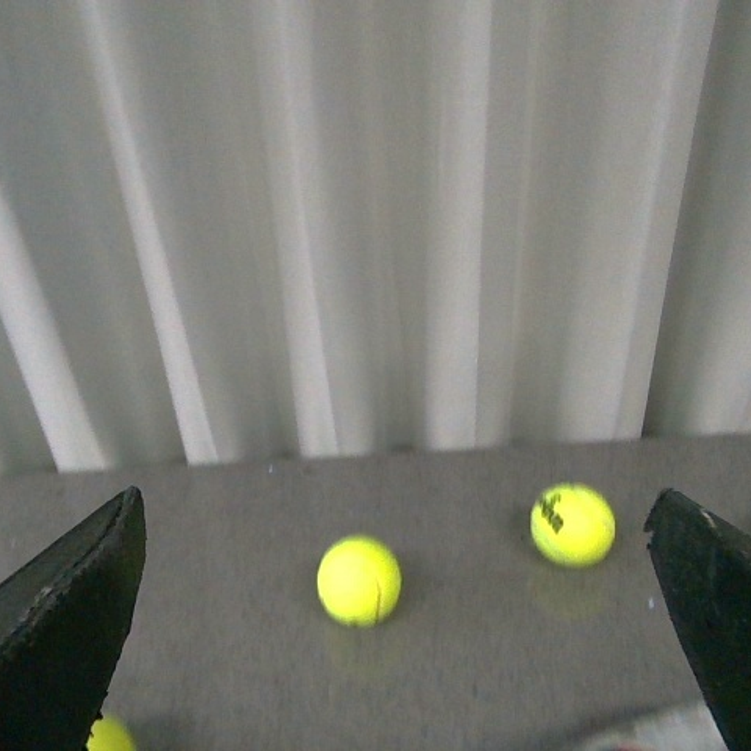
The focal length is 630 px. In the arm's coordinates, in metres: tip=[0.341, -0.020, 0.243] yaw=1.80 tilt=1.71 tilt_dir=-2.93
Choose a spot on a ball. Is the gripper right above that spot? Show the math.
Ball: pixel (357, 571)
Going straight down, the gripper lands: below the picture
Error right in the picture ~ -0.017 m
Error up in the picture ~ 0.301 m
Picture right, in the arm's axes = (cos(yaw), sin(yaw)) = (cos(1.80), sin(1.80)) = (-0.227, 0.974)
Picture up, in the arm's axes = (-sin(yaw), cos(yaw)) = (-0.974, -0.227)
Move = error right * picture right + error up * picture up = -0.017 * (-0.227, 0.974) + 0.301 * (-0.974, -0.227) = (-0.289, -0.085) m
New position = tip + move = (0.341, -0.020) + (-0.289, -0.085) = (0.052, -0.105) m
Distance to move = sqrt((-0.289)**2 + (-0.085)**2) = 0.301 m
Lined up (within 0.02 m)? 0.301 >= 0.02, so no
